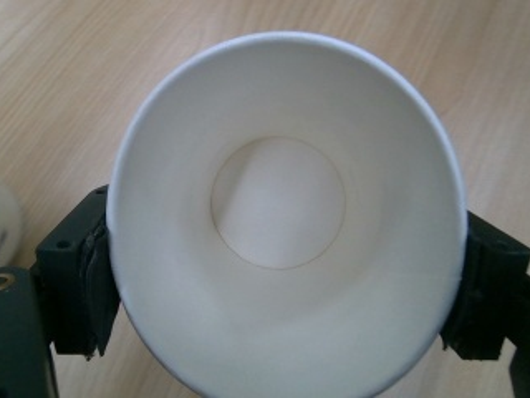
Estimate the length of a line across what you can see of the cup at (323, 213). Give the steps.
Actual size ≈ 7.5 cm
Opposite edges: (108, 213), (466, 213)
Apparent size = 466 - 108 = 358 px
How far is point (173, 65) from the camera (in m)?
0.189
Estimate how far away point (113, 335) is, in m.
0.159
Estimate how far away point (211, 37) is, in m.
0.194
